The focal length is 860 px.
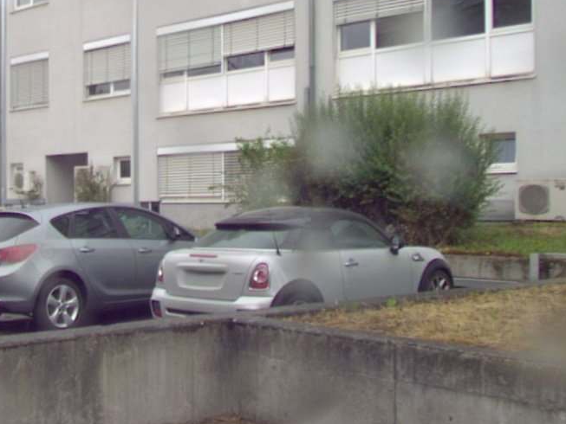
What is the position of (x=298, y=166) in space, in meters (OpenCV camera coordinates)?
(0.21, -0.74, 14.75)

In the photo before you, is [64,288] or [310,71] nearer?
[64,288]

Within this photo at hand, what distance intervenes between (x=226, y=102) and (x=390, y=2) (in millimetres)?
4626

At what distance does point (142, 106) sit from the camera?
2271 centimetres

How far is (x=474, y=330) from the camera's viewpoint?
19.0ft

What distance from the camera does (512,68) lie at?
17.5m

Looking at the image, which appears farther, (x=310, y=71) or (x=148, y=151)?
(x=148, y=151)

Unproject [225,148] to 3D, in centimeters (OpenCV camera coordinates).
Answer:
(-142, -151, 2119)

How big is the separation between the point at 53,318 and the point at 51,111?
54.5ft

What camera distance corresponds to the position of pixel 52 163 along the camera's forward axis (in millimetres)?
25266

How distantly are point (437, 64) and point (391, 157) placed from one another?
5.81m

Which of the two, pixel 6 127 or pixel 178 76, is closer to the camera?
pixel 178 76

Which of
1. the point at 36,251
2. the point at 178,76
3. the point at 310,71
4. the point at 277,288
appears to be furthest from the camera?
the point at 178,76

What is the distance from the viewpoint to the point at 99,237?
1013 centimetres

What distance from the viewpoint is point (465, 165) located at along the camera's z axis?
523 inches

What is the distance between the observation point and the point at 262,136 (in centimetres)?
2054

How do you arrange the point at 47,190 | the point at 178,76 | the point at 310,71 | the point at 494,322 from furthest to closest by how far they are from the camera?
the point at 47,190 → the point at 178,76 → the point at 310,71 → the point at 494,322

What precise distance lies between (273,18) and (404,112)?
785cm

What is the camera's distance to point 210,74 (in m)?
26.4

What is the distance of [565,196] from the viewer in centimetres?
1639

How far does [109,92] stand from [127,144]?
10.0 ft

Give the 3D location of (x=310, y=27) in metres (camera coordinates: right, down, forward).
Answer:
(0.55, -3.98, 19.59)

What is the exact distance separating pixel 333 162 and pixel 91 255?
4.89 metres
